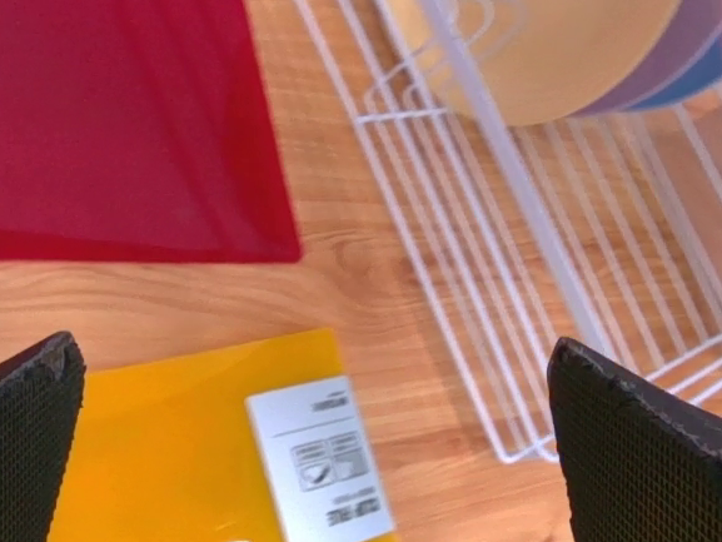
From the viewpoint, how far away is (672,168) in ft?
2.081

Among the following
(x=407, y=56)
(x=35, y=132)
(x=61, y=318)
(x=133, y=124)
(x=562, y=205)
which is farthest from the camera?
(x=562, y=205)

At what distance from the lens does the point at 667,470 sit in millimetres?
100

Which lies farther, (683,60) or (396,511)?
(683,60)

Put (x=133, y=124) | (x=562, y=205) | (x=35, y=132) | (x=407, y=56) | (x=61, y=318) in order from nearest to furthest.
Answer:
(x=61, y=318)
(x=35, y=132)
(x=133, y=124)
(x=407, y=56)
(x=562, y=205)

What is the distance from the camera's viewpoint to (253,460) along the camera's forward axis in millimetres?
341

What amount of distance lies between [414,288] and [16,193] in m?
0.212

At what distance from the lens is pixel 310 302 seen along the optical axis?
403 millimetres

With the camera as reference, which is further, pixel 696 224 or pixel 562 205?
pixel 696 224

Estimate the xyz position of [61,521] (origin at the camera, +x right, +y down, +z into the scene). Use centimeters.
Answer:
(-11.1, 9.2, 29.4)

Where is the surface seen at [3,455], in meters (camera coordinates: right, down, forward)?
(-0.050, 0.025, 0.110)

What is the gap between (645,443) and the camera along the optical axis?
107 millimetres

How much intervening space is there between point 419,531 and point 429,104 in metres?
0.260

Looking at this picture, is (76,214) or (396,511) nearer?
(76,214)

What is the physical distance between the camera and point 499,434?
0.442 meters

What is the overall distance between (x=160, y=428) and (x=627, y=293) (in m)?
0.353

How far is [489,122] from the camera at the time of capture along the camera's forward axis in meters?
0.362

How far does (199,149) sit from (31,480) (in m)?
0.292

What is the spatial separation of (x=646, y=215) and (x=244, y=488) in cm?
39.8

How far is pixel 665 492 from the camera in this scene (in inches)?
3.97

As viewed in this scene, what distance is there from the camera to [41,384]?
126 millimetres

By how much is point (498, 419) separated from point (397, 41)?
23.8 cm

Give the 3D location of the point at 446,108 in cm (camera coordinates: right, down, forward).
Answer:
(5.2, -10.1, 50.6)
